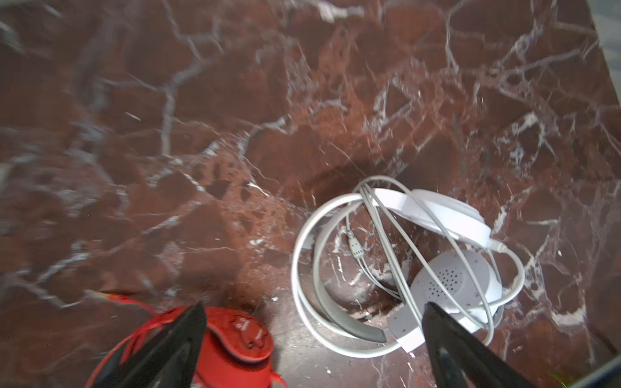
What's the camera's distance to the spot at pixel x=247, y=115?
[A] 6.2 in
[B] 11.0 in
[B]
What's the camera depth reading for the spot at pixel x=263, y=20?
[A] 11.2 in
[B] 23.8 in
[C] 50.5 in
[A]
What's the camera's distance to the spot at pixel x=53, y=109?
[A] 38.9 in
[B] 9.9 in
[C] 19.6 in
[B]
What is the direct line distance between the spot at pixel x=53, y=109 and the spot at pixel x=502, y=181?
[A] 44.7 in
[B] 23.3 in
[B]
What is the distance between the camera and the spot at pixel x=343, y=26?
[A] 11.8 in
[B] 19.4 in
[A]
